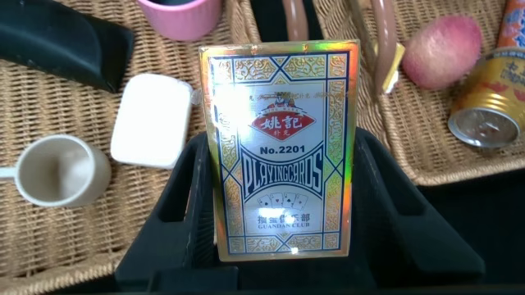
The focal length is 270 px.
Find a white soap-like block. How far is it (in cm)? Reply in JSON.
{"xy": [151, 120], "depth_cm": 23.1}
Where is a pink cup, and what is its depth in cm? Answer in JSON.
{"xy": [180, 15], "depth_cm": 23.9}
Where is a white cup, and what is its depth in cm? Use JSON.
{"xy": [54, 170], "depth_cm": 22.9}
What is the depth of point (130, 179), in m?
0.246
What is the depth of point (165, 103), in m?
0.236
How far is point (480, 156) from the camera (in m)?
0.310
